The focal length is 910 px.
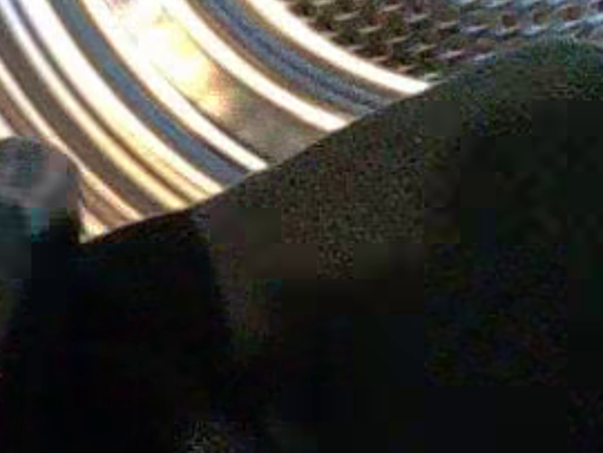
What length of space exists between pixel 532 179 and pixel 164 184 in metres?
0.371

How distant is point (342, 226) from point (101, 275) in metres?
0.025

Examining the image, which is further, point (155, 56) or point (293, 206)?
point (155, 56)

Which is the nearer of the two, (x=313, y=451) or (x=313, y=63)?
(x=313, y=451)

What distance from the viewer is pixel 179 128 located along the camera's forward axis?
449mm

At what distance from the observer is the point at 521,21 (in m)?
0.428

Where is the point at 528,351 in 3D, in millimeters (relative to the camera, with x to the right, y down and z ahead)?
(20, 11, 86)

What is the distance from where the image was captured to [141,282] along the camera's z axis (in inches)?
3.69

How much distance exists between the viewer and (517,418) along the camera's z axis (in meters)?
0.086

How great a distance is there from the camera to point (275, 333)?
9.2 centimetres

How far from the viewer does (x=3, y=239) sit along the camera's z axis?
0.239 ft

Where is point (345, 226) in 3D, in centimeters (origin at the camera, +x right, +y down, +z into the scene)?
(0.4, 0.0, 9.4)

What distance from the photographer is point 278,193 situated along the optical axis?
0.330ft

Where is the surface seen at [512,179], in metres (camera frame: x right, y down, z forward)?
(0.019, -0.004, 0.089)

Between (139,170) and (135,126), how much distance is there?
0.074 feet

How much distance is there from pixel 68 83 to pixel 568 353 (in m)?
0.387

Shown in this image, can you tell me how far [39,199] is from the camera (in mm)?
82

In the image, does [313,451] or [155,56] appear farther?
[155,56]

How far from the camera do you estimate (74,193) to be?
93 millimetres

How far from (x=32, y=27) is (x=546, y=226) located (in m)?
0.387
